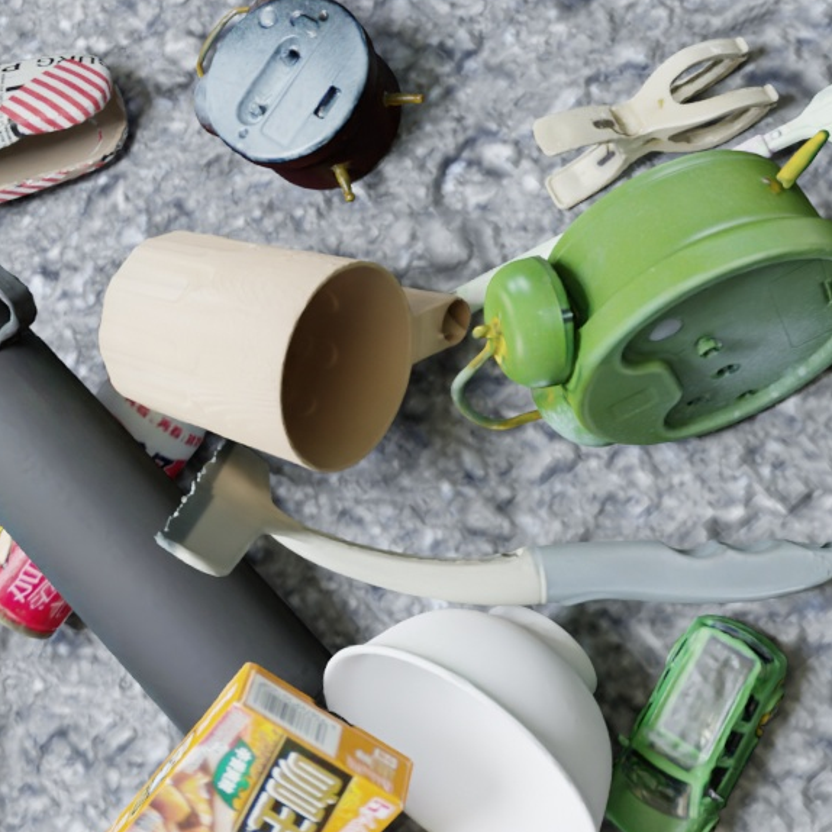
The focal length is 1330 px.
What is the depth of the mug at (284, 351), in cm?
55.9
